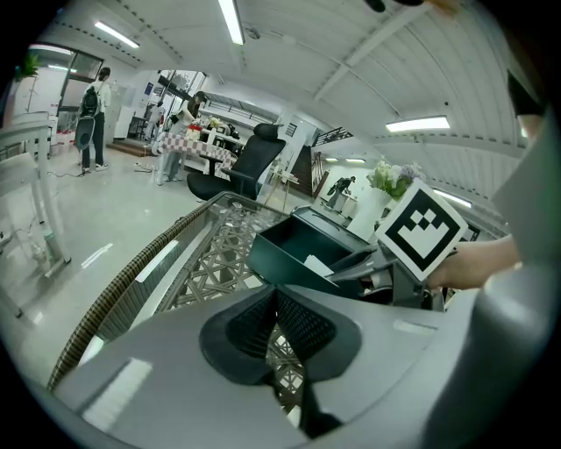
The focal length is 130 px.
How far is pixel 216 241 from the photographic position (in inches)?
8.57

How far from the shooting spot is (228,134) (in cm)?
250.6

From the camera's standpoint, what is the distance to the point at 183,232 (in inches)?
7.28

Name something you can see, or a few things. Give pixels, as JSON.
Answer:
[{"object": "box", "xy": [285, 249]}]

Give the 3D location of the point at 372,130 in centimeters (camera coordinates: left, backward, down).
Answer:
(-247.5, -261.2, -243.9)

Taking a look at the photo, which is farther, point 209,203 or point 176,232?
point 209,203

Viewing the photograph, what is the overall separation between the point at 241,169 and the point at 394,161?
4755 millimetres

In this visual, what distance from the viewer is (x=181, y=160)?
5.833 ft

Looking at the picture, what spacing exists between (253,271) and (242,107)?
360.2 centimetres

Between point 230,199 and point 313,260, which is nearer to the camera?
point 313,260

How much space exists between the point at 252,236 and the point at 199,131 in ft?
6.50

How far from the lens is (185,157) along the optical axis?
5.825ft

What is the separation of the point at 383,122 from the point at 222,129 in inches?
140.42

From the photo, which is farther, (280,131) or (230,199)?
(280,131)

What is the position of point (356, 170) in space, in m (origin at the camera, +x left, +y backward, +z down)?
(-2.874, -4.250, -1.920)

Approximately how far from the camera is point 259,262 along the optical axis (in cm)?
18.1

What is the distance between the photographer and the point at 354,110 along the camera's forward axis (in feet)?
7.44

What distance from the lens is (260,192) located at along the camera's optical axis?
3403mm
